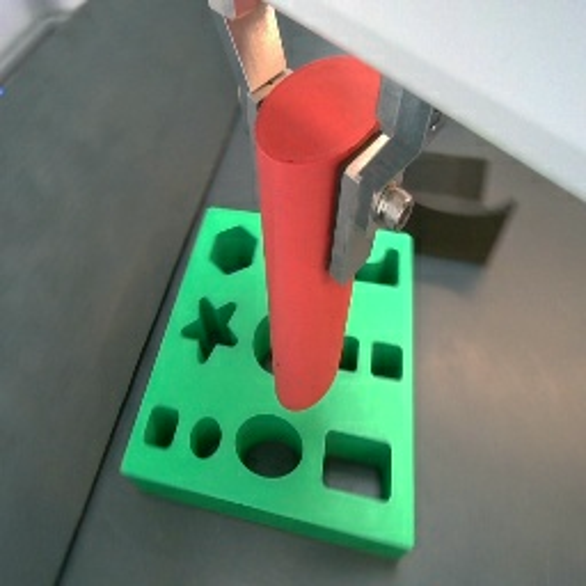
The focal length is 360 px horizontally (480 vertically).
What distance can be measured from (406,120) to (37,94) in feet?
1.315

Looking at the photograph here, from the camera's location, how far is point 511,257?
42.2 centimetres

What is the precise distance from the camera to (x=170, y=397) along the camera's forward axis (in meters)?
0.314

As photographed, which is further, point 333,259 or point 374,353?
point 374,353

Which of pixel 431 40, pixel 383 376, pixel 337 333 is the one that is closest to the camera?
pixel 431 40

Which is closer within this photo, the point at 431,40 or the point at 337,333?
the point at 431,40

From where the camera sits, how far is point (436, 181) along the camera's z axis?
1.518ft

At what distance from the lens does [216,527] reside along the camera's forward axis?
31.1 centimetres

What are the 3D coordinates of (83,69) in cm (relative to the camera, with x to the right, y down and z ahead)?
(-22.5, -18.9, 39.5)

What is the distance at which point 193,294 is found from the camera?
36.2 centimetres

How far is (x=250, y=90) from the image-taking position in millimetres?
135

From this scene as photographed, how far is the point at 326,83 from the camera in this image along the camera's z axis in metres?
0.129

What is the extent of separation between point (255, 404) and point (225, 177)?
29.2 cm

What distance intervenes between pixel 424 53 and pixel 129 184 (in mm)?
406

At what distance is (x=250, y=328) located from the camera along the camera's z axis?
341 mm

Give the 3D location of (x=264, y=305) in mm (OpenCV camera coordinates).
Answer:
(-21, 7, 352)

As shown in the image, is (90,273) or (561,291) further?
(561,291)

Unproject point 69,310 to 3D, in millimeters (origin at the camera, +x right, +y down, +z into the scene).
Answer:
(-207, 10, 340)

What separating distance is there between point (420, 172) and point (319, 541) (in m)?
0.351

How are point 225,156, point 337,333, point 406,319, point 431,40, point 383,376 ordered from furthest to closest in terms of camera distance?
point 225,156
point 383,376
point 406,319
point 337,333
point 431,40

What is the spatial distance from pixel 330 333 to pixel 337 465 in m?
0.181

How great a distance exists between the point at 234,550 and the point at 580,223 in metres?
0.488

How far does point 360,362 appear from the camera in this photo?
31.8cm
